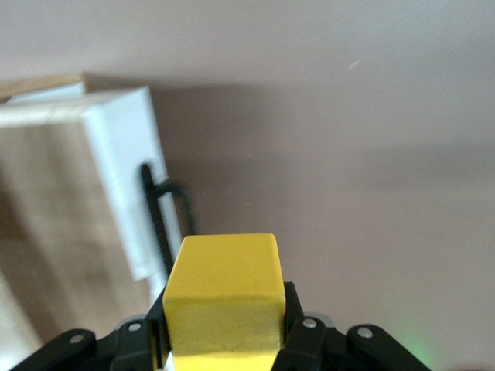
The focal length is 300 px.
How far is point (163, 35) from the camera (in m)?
0.340
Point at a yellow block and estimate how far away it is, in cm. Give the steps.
Location: (224, 297)
Opposite edges: (163, 302), (285, 302)
Apparent size = 285 - 163 = 122 px
Real size: about 5.0 cm
Distance from the camera = focal length * real size / apparent size = 300 * 5.0 / 122 = 12.3 cm
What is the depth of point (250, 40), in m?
0.333
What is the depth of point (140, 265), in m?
0.242
